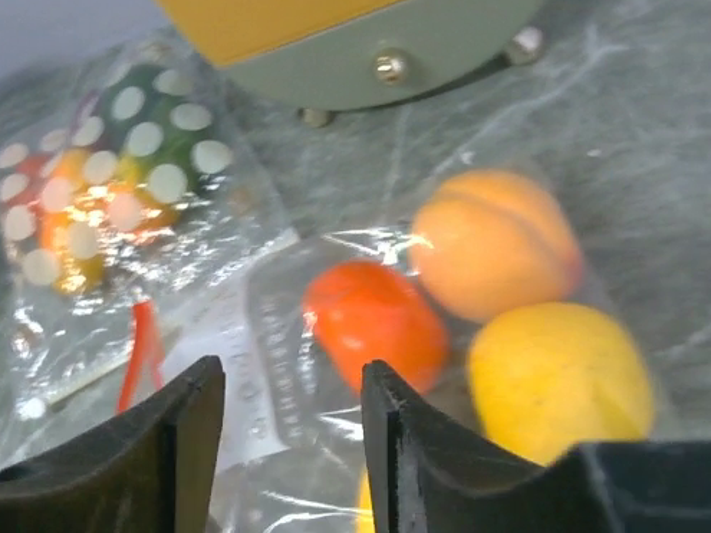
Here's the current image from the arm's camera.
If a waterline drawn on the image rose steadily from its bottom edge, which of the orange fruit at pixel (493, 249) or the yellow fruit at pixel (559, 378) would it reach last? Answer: The orange fruit
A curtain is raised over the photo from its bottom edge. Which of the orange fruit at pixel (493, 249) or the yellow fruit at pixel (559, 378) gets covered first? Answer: The yellow fruit
